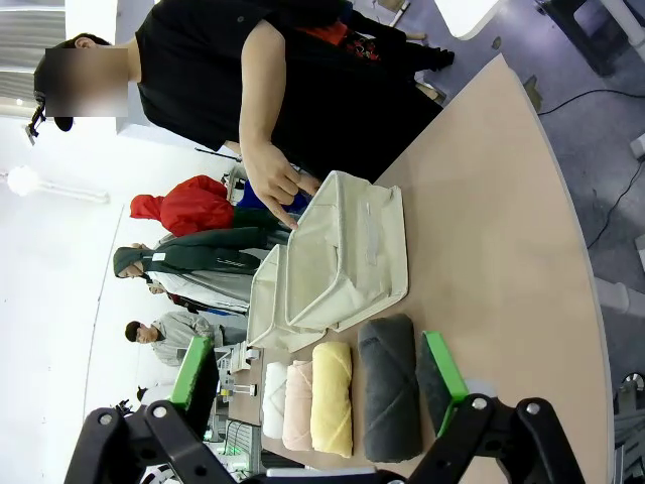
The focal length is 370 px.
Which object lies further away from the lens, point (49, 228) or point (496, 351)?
That would be point (49, 228).
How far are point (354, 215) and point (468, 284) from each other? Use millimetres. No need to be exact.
Roughly 225 millimeters.
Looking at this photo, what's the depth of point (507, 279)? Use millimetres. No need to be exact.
It's about 394 millimeters away.
